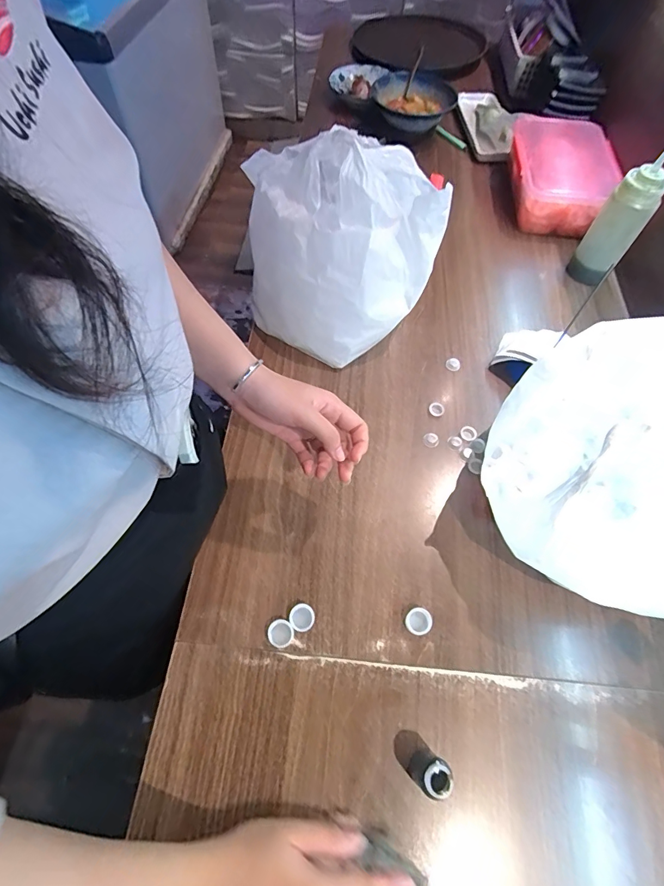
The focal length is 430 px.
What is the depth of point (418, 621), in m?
0.447
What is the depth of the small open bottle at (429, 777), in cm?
36.9
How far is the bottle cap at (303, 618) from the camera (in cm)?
44.7
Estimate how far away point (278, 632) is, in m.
0.434
